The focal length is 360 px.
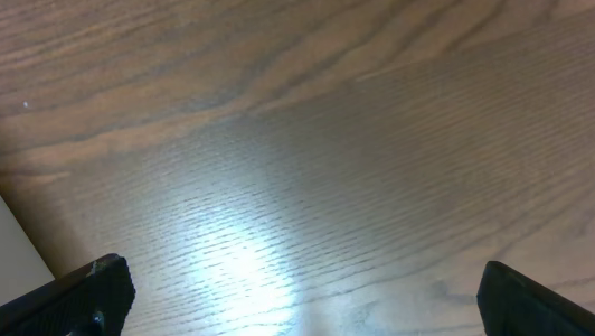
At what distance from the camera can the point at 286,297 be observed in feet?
0.99

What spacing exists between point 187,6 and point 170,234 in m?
0.17

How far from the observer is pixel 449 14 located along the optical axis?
244 millimetres

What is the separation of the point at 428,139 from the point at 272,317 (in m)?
0.19

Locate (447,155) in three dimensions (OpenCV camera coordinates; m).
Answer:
(0.115, -0.010, 0.275)

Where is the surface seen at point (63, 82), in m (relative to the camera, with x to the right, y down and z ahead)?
(-0.159, -0.058, 0.243)

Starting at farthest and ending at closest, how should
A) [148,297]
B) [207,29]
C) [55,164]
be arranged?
[148,297], [55,164], [207,29]

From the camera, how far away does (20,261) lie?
0.26 meters

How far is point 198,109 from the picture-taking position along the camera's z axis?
25.3 centimetres

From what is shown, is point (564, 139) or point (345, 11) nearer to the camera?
point (345, 11)

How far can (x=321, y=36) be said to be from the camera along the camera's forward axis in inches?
9.60

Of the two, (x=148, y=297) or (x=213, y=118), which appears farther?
(x=148, y=297)

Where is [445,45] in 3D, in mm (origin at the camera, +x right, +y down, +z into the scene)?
(104, -86, 250)

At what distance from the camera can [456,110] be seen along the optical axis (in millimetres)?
265

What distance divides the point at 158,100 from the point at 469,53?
0.22 meters

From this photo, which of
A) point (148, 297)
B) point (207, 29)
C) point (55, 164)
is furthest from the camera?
point (148, 297)

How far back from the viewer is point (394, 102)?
260 millimetres

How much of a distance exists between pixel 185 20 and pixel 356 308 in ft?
0.85

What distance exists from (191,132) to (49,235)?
136 millimetres

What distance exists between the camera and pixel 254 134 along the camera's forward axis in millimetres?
261

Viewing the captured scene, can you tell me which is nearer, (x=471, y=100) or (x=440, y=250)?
(x=471, y=100)

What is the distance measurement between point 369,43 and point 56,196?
251 millimetres

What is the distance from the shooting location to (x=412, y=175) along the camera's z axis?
0.912 feet
